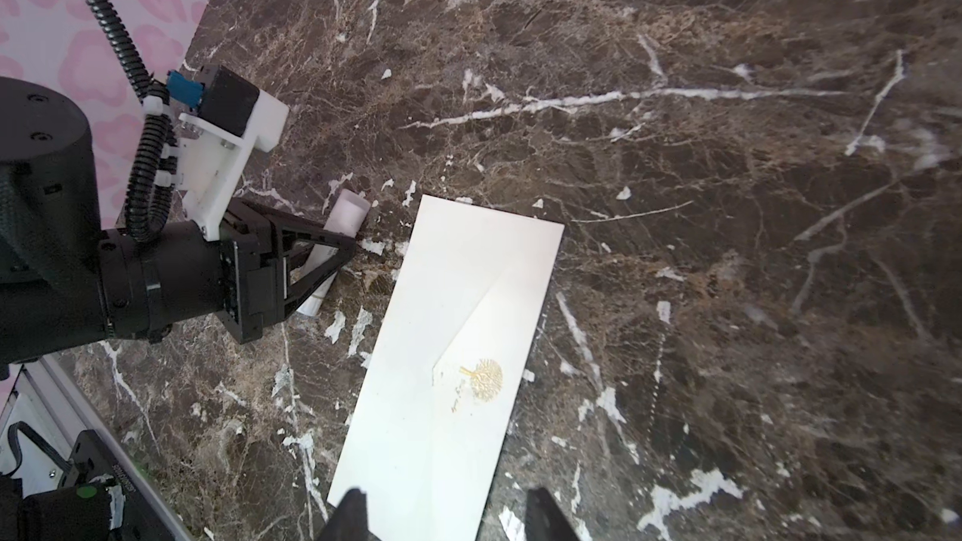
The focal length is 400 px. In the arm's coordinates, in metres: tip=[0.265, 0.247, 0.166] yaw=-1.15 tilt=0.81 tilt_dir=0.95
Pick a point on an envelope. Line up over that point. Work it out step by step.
Envelope: at (455, 331)
Where the gripper would land: (568, 393)
Error right in the image ≈ -0.072 m
Error up in the image ≈ 0.033 m
Image right, in the arm's axes = (cos(yaw), sin(yaw)) = (cos(-1.15), sin(-1.15)) = (0.408, -0.913)
Image up, in the arm's axes = (-sin(yaw), cos(yaw)) = (0.913, 0.408)
Move = error right * image right + error up * image up = -0.072 * (0.408, -0.913) + 0.033 * (0.913, 0.408) = (0.001, 0.079) m
Goal = tip + move = (0.265, 0.247) + (0.001, 0.079) = (0.266, 0.326) m
Length of the move = sqrt(0.001^2 + 0.079^2) = 0.079 m
Lined up before moving (within 0.02 m)? 0.079 >= 0.02, so no
